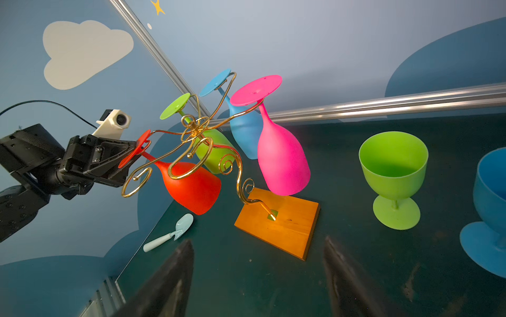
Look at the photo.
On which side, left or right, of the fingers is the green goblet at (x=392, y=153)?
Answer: Right.
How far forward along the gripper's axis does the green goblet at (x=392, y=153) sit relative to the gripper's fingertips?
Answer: 7.9 inches.
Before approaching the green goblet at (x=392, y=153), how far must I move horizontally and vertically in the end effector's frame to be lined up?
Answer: 9.4 inches right, then 2.4 inches down.
